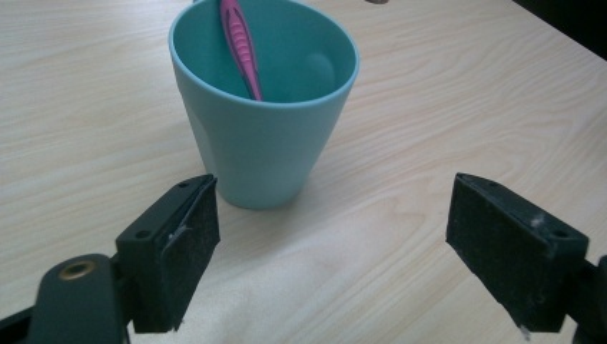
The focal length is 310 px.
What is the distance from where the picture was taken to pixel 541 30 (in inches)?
17.52

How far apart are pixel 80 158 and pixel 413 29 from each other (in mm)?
371

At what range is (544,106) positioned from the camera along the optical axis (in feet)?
1.105

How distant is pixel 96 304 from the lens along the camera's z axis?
0.053 meters

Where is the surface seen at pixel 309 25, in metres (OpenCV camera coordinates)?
(0.003, -0.081, 0.171)

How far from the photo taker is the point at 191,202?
0.264ft

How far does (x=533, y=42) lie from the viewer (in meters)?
0.421

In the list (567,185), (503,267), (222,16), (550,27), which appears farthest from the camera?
(550,27)

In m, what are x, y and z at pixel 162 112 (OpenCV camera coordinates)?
(-0.108, -0.046, 0.237)

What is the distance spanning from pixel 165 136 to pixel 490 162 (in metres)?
0.269

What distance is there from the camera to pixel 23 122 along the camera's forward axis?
0.210 m

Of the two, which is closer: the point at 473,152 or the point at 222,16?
the point at 222,16

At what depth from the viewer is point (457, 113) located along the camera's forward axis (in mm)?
301

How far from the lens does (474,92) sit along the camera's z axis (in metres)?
0.327

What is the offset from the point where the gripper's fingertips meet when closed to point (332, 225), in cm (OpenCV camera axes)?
(1.0, 2.8, 9.6)

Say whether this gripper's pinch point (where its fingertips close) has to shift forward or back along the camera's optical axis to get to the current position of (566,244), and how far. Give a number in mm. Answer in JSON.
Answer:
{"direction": "back", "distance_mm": 53}

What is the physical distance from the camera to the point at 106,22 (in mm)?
282

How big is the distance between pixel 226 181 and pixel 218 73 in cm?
6.4

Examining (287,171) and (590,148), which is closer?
(287,171)

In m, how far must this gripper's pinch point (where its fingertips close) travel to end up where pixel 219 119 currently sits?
0.056

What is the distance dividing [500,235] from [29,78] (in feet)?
1.019

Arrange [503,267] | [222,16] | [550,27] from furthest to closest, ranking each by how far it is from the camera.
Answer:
[550,27] > [222,16] > [503,267]

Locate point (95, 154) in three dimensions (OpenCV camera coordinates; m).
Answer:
(-0.139, -0.012, 0.206)

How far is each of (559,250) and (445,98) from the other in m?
0.283

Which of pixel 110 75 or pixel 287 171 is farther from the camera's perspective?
pixel 110 75

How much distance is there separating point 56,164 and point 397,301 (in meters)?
0.231

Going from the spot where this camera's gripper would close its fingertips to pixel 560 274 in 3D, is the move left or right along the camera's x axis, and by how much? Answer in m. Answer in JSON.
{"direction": "right", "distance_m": 0.042}
